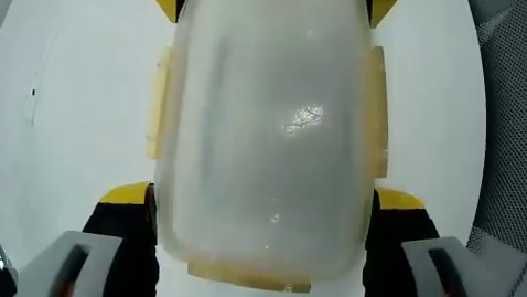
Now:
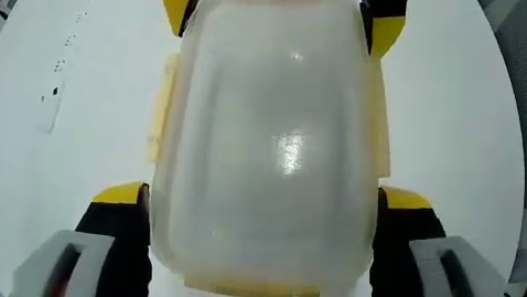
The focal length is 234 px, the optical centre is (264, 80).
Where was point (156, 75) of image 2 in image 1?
[90, 91]
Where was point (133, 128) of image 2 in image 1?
[76, 134]
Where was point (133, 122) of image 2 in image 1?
[76, 128]
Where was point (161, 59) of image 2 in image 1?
[94, 76]
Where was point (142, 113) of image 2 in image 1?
[81, 122]
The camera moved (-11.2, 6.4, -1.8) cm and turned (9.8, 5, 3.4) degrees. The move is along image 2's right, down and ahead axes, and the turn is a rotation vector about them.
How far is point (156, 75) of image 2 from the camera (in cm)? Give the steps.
Match in image 1: (90, 91)
Lens distortion: too large to triangulate
Estimated depth ≈ 20.6 cm
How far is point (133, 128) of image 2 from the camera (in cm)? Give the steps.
Match in image 1: (76, 134)
Lens distortion: too large to triangulate
Estimated depth ≈ 18.5 cm
